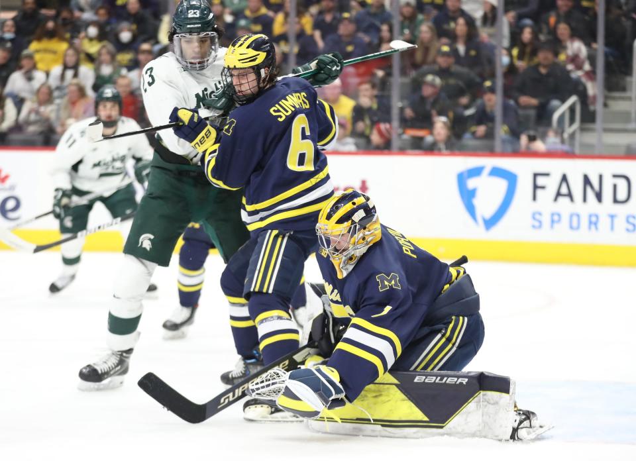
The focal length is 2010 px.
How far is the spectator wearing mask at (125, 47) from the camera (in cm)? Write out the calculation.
Endpoints: (121, 22), (130, 68)
Actual span ≈ 38.4 cm
Apparent span = √((130 − 121)² + (68 − 22)²) = 47 px
Depth = focal length × actual span / apparent span = 2010 × 38.4 / 47 = 1642.2 cm
